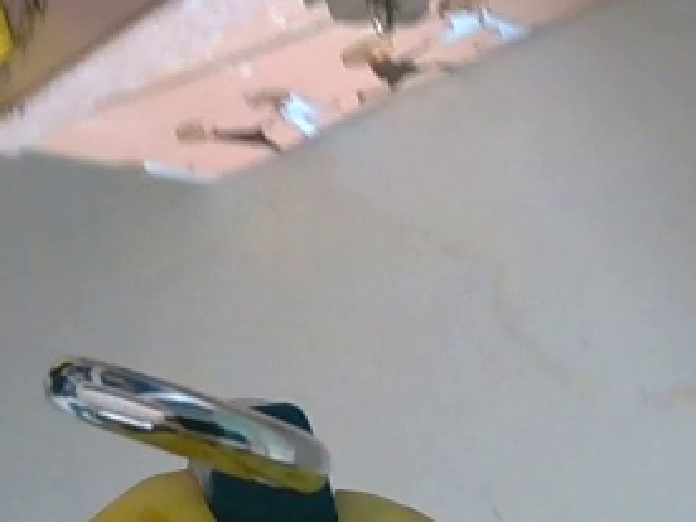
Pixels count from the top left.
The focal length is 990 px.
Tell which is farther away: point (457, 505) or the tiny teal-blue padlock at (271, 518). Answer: I think point (457, 505).
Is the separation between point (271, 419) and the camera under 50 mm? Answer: No
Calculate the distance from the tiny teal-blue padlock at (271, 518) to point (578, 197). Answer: Looks like 15.5 cm.
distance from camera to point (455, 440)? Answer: It's 24.2 cm away.
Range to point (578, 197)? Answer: Point (578, 197) sits about 22.5 cm away.
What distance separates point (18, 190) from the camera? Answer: Estimated at 37.9 cm.
